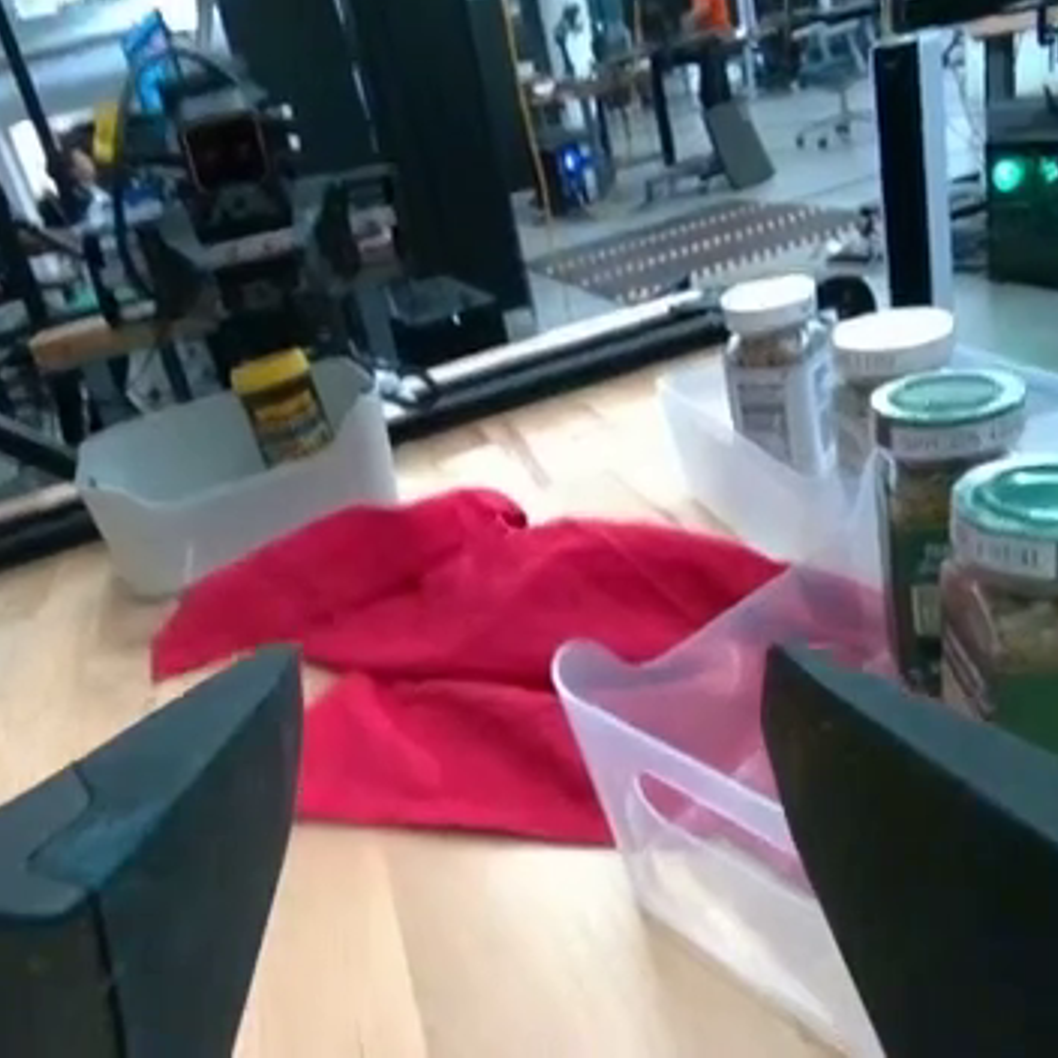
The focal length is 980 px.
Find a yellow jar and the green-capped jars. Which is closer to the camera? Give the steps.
Yellow jar: at (275, 404), depth: about 60.2 cm
Green-capped jars: at (1050, 626), depth: about 22.9 cm
Depths: 22.9 < 60.2
Closer: green-capped jars
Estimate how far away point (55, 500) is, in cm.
80.7
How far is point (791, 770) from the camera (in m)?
0.099
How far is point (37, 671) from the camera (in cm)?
55.4
